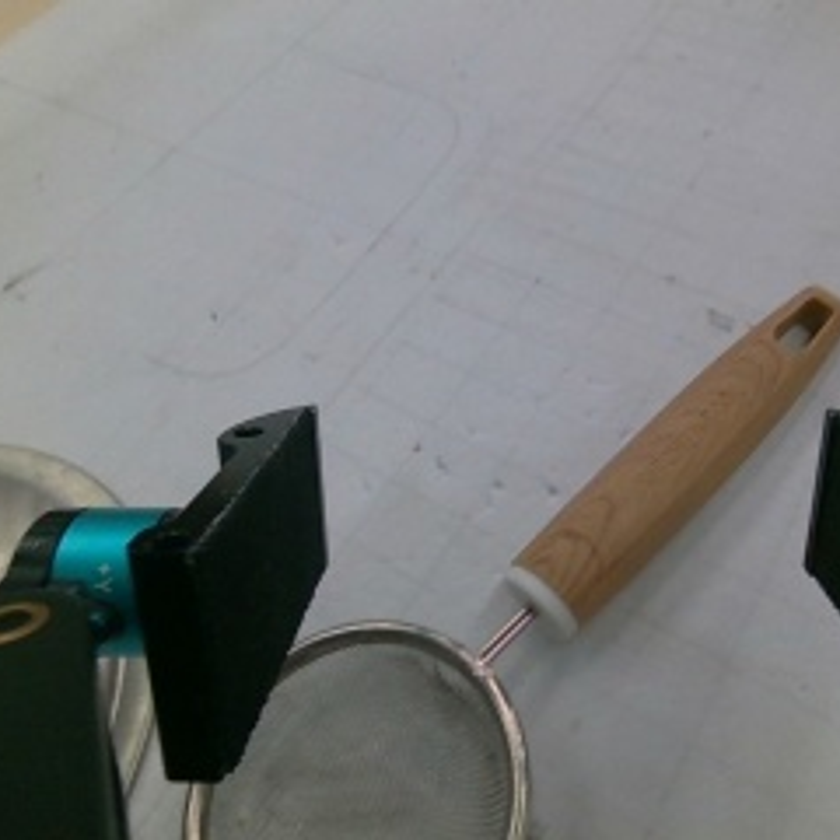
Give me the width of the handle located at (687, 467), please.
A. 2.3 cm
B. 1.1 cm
A
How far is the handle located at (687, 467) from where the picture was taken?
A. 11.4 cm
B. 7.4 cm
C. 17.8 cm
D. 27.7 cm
C
